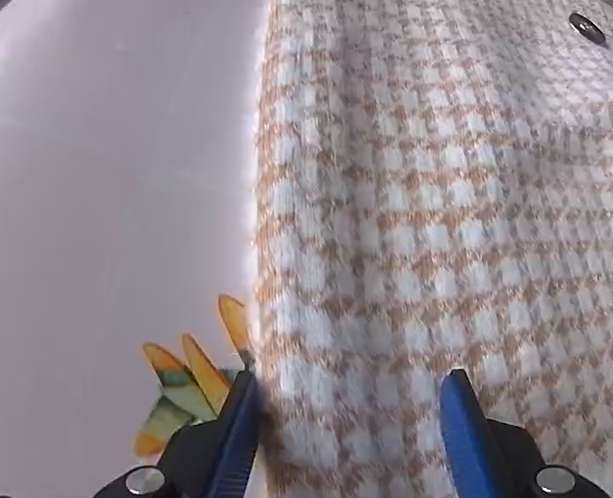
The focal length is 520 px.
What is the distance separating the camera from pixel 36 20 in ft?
0.490

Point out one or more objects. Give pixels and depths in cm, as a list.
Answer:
- fluffy houndstooth coat (486, 195): 15.1 cm
- pale pink desk (16, 195): 12.3 cm

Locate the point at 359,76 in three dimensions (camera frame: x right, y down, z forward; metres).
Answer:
(0.017, -0.057, 0.164)

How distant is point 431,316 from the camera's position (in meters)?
0.134

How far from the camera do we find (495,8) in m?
0.221

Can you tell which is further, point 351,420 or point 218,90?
point 218,90

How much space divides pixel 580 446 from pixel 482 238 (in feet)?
0.229

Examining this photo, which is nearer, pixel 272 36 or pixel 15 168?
pixel 15 168

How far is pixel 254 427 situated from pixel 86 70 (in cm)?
11.7

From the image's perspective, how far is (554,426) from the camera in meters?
0.129

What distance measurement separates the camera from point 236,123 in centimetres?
15.4

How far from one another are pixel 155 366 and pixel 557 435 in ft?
0.363

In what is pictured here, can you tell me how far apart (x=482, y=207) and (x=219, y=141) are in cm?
8.1

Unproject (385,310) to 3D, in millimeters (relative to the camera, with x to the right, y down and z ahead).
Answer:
(20, 16, 132)

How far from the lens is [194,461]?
0.083 m

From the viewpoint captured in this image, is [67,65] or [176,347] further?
[67,65]

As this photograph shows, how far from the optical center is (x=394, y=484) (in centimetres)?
11.4

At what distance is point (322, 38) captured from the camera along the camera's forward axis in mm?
162
